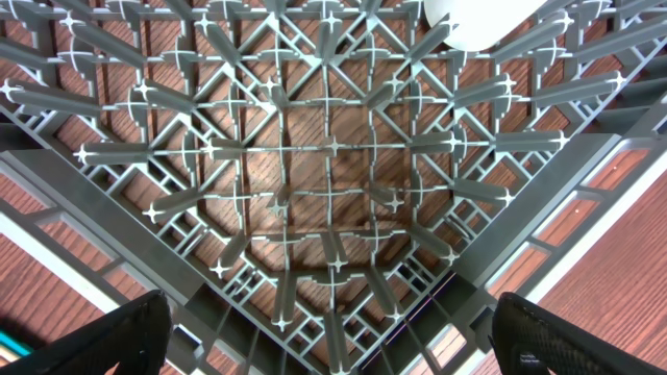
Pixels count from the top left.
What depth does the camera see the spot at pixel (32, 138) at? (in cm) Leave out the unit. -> 26.7
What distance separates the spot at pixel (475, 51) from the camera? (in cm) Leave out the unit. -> 26.9
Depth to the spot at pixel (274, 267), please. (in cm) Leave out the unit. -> 30.0
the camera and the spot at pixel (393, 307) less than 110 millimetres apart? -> Nope.
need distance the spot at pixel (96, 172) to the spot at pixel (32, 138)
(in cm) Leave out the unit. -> 5.3
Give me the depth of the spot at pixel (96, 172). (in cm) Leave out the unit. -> 27.6
